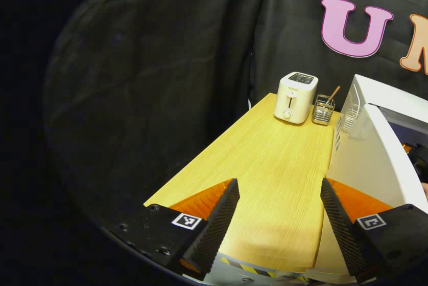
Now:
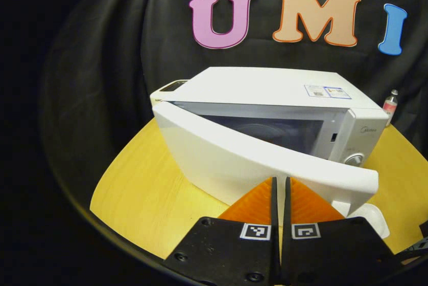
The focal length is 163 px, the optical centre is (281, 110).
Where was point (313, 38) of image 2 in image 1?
[427, 71]
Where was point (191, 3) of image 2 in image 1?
[324, 1]
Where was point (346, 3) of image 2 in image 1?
out of view
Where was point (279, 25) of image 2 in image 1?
[406, 53]
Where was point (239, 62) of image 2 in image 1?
[363, 74]
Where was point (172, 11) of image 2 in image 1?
[298, 1]
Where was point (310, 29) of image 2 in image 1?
[427, 64]
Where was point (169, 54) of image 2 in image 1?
[290, 44]
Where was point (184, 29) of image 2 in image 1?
[309, 24]
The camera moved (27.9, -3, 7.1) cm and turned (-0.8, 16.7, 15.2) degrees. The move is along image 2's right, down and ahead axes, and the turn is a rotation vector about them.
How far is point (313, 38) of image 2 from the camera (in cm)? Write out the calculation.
In image 1: (427, 71)
Lens distortion: too large to triangulate
Depth by eye ≈ 55.6 cm
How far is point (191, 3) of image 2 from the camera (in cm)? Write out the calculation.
In image 1: (324, 1)
Lens distortion: too large to triangulate
Depth by eye ≈ 49.0 cm
